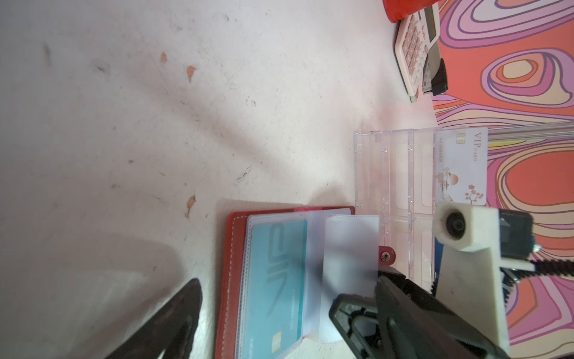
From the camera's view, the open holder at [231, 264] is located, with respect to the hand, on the left.
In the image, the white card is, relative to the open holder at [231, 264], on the right.
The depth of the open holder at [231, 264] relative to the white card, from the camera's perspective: closer.
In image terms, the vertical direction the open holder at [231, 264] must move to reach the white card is up.
